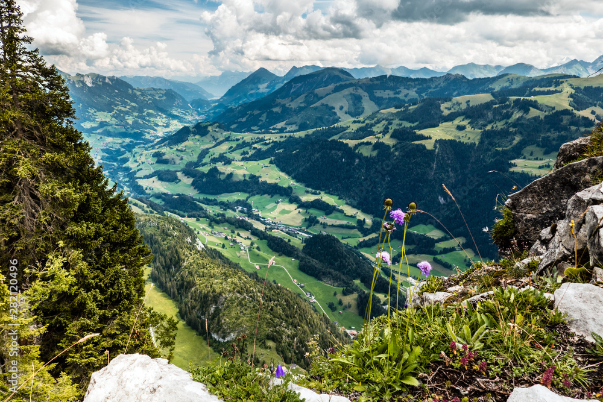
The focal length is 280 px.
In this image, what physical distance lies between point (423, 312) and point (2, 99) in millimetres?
25759

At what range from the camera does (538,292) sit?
553 cm

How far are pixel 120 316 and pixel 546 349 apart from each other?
23619 millimetres

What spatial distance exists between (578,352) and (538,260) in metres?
3.72

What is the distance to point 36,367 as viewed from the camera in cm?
1209

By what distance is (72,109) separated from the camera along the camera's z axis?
71.1 feet

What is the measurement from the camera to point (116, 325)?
19.8 m

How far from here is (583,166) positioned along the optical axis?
994 centimetres

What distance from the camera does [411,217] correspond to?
4.77 meters

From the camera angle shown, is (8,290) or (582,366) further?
(8,290)

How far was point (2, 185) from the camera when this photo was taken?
57.5 feet

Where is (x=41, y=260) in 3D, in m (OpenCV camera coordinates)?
(-17.12, 3.89, 18.48)

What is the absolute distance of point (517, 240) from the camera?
10547 millimetres

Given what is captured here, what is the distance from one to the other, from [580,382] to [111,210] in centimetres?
2533

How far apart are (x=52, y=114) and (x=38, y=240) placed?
9158 millimetres

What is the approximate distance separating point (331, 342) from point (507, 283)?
14.3 feet

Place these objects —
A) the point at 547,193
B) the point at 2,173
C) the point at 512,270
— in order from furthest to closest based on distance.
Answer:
the point at 2,173 > the point at 547,193 > the point at 512,270

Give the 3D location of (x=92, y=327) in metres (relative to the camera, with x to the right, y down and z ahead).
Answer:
(-13.72, 8.32, 18.45)

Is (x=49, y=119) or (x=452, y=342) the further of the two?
(x=49, y=119)

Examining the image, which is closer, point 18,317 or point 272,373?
point 272,373

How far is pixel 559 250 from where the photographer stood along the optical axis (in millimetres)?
6742

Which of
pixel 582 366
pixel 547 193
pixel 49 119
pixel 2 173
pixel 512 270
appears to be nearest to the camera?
pixel 582 366

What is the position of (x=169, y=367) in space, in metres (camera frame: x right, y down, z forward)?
(-2.77, 3.50, 5.91)
